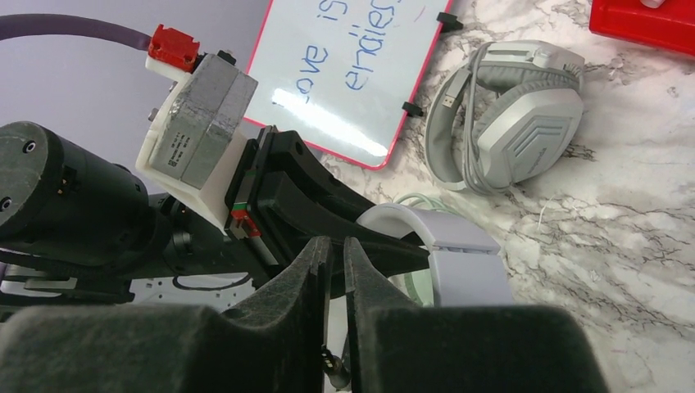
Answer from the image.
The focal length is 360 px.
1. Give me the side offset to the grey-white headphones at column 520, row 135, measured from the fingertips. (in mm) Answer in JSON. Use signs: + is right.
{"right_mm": 170}
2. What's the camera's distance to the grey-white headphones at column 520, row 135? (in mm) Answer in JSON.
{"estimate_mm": 340}
